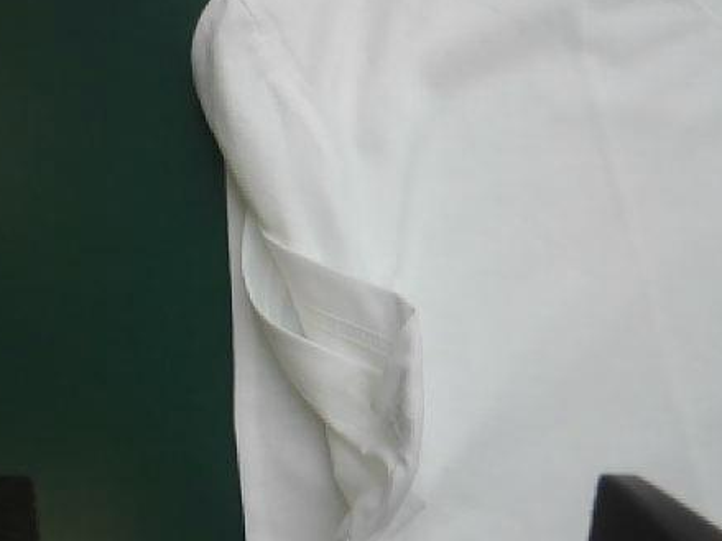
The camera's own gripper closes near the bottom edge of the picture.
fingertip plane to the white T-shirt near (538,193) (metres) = 0.210
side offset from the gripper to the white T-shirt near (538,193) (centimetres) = 8.8 to the right
